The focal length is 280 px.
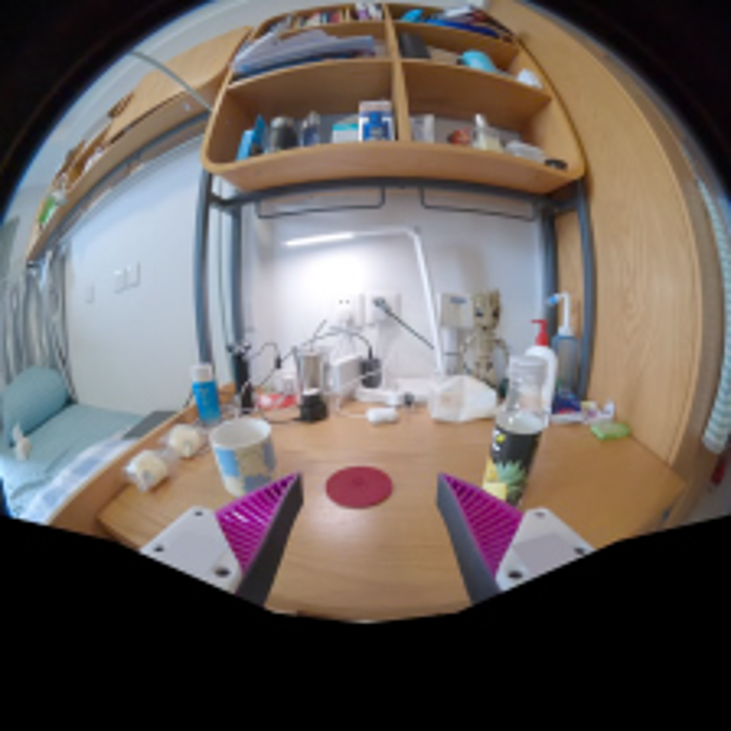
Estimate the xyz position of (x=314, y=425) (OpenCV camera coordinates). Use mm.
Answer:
(-103, 122, 545)

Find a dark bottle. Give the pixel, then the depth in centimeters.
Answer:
[510,455], 24.2 centimeters

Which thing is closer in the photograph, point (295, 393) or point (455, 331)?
point (295, 393)

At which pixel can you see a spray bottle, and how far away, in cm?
[543,363], 23.0 cm

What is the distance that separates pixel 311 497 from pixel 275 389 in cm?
43.7

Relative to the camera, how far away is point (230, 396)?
2.055ft

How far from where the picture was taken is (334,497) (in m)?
0.331

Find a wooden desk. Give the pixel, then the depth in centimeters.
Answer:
(367, 562), 22.8 centimeters

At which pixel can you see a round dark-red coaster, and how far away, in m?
(360, 487), 0.350 m

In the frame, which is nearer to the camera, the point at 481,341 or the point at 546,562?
the point at 546,562

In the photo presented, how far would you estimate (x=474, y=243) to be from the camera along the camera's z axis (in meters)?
0.685

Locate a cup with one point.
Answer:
[243,455]

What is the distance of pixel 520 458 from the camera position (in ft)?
0.781

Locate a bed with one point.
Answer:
[40, 419]

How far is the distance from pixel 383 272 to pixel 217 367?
1.885ft

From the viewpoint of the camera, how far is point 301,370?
0.620m

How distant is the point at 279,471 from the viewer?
389 millimetres

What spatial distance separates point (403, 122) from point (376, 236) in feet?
1.069

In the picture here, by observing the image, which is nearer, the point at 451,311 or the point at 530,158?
the point at 530,158

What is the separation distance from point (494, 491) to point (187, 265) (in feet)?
3.152

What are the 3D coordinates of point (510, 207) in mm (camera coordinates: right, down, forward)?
(401, -438, 633)

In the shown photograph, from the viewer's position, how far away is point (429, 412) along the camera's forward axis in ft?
1.929

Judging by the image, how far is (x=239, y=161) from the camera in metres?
0.399
